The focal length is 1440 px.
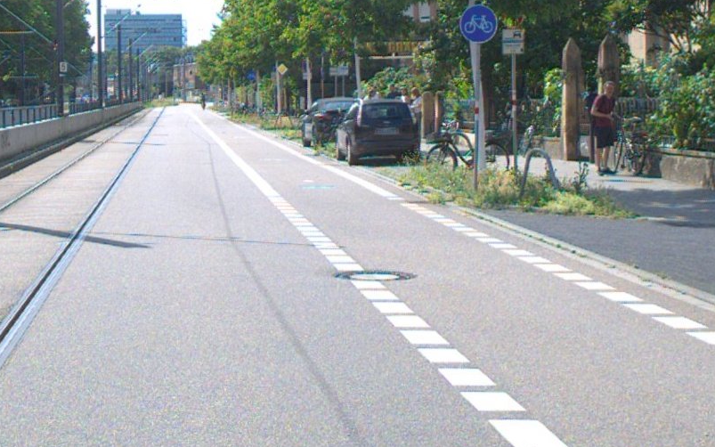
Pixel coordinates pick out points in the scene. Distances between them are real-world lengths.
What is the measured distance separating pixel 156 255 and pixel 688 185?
11.9 metres

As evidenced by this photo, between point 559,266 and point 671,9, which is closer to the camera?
point 559,266

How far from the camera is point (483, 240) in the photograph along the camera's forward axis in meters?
16.6

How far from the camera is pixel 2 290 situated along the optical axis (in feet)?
38.5

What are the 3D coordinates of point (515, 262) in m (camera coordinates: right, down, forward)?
(1.54, 0.35, 14.50)

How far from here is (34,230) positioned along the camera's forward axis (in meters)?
16.9

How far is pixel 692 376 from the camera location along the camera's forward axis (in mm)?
8546

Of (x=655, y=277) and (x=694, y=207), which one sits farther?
(x=694, y=207)

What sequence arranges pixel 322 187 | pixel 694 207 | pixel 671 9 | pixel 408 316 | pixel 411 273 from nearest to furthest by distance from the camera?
1. pixel 408 316
2. pixel 411 273
3. pixel 694 207
4. pixel 322 187
5. pixel 671 9

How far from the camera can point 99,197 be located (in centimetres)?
2306

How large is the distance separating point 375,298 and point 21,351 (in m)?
3.54

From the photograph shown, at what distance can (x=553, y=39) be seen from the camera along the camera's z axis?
38.0 metres

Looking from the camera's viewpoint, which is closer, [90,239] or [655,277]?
[655,277]

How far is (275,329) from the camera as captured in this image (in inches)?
391

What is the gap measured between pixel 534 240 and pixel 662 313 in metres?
5.51

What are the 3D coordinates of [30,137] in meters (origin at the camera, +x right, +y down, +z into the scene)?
(-9.33, -2.31, 40.37)

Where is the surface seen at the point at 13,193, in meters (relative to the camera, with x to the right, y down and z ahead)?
(-5.83, -0.47, 24.05)

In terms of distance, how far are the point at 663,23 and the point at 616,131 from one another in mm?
9622

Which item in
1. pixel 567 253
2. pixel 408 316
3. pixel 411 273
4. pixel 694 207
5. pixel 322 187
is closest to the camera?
pixel 408 316

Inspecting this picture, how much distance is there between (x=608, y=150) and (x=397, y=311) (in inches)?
687

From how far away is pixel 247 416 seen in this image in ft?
23.6

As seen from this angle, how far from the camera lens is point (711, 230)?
18.0 meters

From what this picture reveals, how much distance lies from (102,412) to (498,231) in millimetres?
11104
